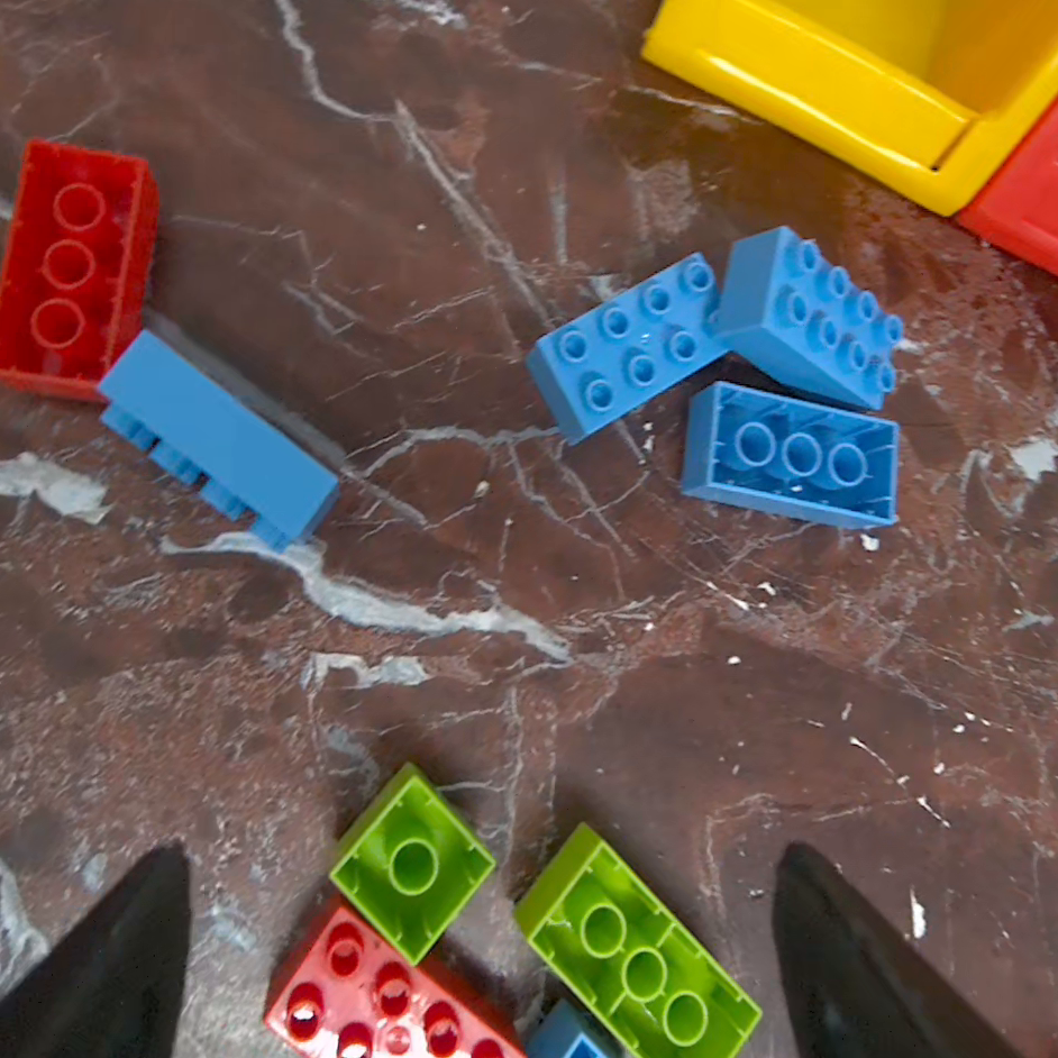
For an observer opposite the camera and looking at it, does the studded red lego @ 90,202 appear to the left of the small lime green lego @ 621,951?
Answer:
no
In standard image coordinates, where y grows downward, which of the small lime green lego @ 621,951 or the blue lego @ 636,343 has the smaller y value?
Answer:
the blue lego
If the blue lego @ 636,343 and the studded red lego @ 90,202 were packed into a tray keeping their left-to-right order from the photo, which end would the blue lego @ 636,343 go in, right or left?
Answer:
right
